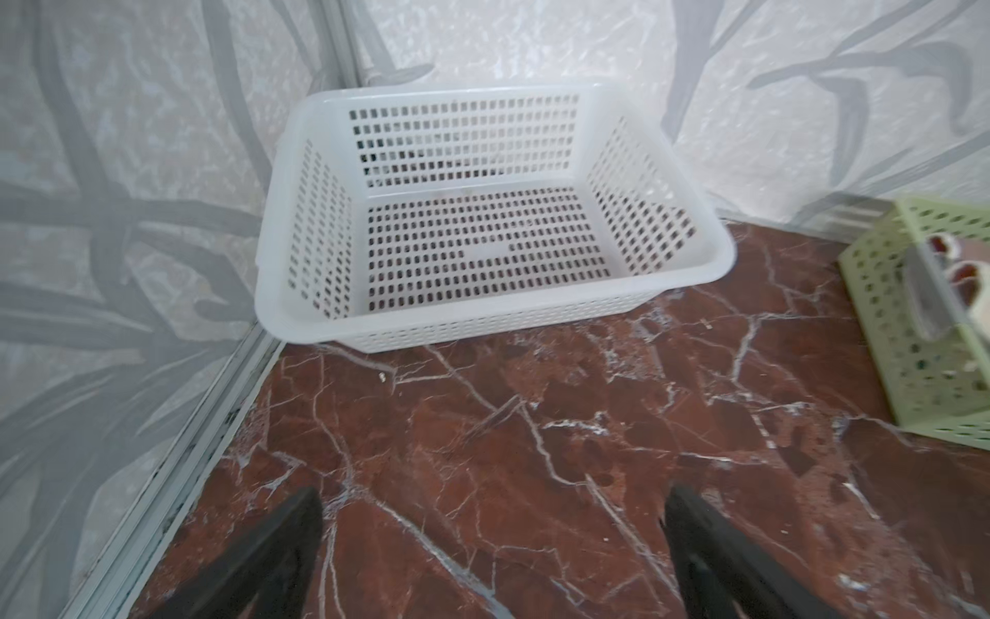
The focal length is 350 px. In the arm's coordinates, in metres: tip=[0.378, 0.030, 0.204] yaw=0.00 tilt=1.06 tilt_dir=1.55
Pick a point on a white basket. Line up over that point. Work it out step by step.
White basket: at (299, 225)
Going straight down, the gripper lands at: (478, 542)
Gap right in the image ≈ -0.149 m
Gap up in the image ≈ 0.202 m
Image right, in the arm's axes = (cos(yaw), sin(yaw)) = (cos(0.00), sin(0.00)) = (1.000, 0.000)
Image up, in the arm's axes = (-sin(yaw), cos(yaw)) = (0.000, 1.000)
Move = gap right × image right + gap up × image up = -0.149 × (1.000, 0.000) + 0.202 × (0.000, 1.000) = (-0.149, 0.202) m
Goal = tip + move = (0.378, 0.030) + (-0.149, 0.202) = (0.229, 0.232) m
Distance to move = √((-0.149)² + 0.202²) = 0.251 m
Already lined up (within 0.02 m)? 0.251 ≥ 0.02, so no
